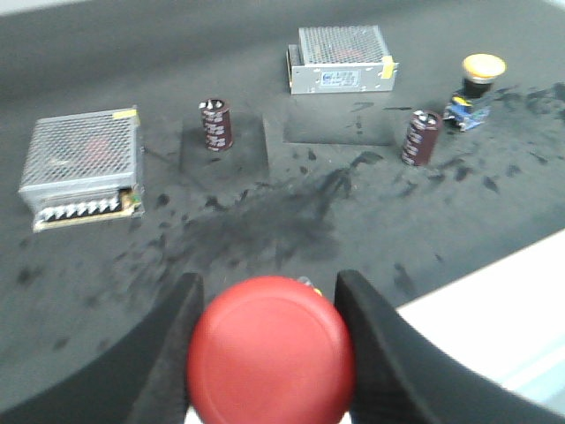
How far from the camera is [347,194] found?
434mm

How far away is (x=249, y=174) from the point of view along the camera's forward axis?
17.95 inches

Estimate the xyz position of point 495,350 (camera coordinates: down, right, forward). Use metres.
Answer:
(0.107, 0.152, 0.301)

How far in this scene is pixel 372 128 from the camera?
0.509 m

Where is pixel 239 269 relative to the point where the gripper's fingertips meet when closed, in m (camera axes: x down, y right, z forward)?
(0.036, -0.029, 0.253)

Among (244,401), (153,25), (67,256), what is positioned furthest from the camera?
(153,25)

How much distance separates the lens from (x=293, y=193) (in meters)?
0.436

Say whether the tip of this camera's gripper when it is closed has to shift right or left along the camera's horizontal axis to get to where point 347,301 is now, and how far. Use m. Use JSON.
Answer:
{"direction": "right", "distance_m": 0.018}

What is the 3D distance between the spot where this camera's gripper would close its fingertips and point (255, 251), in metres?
0.268

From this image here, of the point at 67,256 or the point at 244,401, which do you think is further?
the point at 67,256

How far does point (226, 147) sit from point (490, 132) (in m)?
0.300

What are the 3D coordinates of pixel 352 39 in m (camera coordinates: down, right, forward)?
(-0.203, 0.105, 0.577)

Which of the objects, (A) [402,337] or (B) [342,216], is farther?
(B) [342,216]

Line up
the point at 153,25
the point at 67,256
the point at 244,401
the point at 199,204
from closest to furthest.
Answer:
the point at 244,401
the point at 67,256
the point at 199,204
the point at 153,25

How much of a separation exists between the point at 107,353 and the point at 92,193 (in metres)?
0.350

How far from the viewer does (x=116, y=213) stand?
41.3 centimetres

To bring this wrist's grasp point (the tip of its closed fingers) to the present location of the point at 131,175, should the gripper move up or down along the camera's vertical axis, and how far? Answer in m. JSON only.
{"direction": "up", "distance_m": 0.046}

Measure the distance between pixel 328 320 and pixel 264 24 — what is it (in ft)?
2.202

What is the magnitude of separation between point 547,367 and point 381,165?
22.9 cm

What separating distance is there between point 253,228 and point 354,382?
30.9 cm

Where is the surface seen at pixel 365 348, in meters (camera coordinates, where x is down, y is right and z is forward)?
(0.033, 0.020, 0.092)

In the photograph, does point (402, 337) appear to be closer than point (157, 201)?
Yes

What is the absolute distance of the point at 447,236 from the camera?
396mm

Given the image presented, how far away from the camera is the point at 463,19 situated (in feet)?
2.305

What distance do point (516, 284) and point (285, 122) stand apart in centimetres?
29.5

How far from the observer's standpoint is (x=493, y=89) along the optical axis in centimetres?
56.2

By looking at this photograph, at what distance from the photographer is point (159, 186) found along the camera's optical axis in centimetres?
44.4
